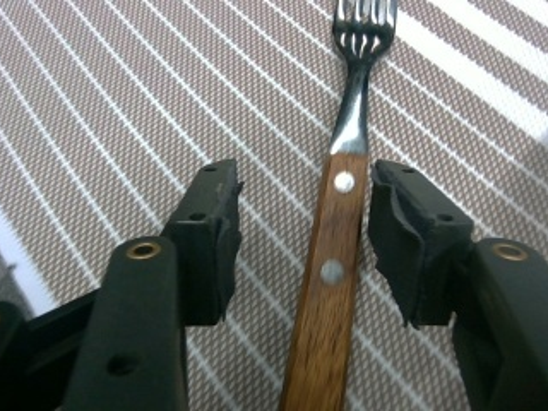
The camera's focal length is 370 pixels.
Okay, the surface at (345, 17) versus the handle near (338, 232): which one's closer to the camera? the handle near (338, 232)
Measure how far the surface at (345, 17) and the handle near (338, 232) are from each other. (in centimeters) 9.2cm
The surface at (298, 307) vs the surface at (53, 221): is the first one farther from the camera? Return a boolean. false
Which of the surface at (103, 257) and the surface at (204, 36) is the camera farther from? the surface at (204, 36)
Please tell me the depth of the surface at (273, 367) as seen from the camera. (in centimeters) 10.0cm
Let me know the depth of the surface at (74, 305). (in centimeters) 6.9cm
